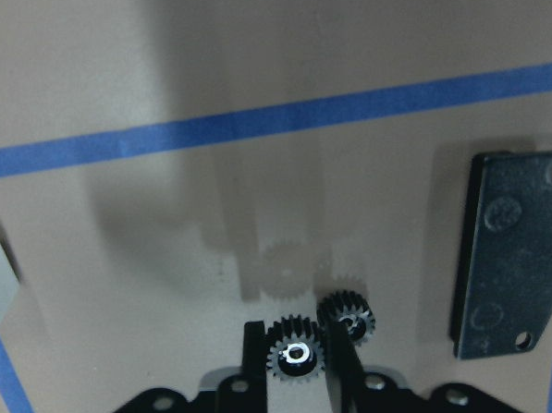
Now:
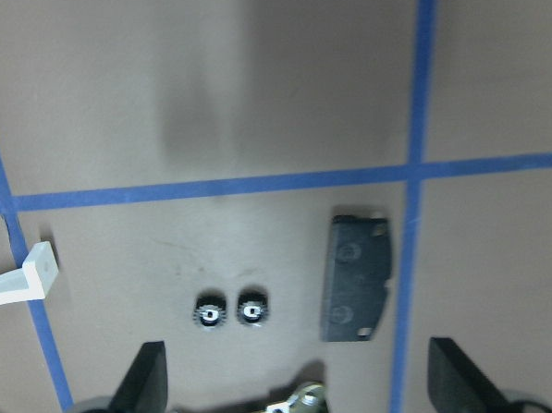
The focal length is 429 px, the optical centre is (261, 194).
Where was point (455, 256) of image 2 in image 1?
out of view
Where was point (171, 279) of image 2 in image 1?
[208, 283]
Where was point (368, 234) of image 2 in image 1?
[536, 179]
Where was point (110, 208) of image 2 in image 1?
[97, 169]
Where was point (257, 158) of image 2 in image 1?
[349, 57]
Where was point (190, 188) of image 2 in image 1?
[234, 123]
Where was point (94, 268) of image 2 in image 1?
[80, 275]
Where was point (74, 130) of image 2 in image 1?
[18, 26]
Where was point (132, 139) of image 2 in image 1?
[126, 36]
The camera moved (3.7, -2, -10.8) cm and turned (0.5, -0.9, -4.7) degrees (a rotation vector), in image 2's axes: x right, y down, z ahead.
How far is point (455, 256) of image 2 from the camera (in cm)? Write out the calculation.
Match in image 1: out of view, so can't triangulate
Estimated depth ≈ 27.6 cm
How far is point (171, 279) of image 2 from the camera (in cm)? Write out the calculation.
Match in image 1: (208, 283)
Lens distortion: small
Corrected for the turn = (208, 283) rotated by (-0.5, 0.9, 4.7) degrees = (207, 282)
Disparity in x = 207 - 171 = 36 px
Pixels from centre = 207 - 261 = -54 px
Depth = (focal length × move right - pixels from centre × move ahead) / disparity = (429 × 3.7 - (-54) × (-10.8)) / 36 = (1587.3 - 583.2) / 36 = 1004.1 / 36 = 27.9 cm
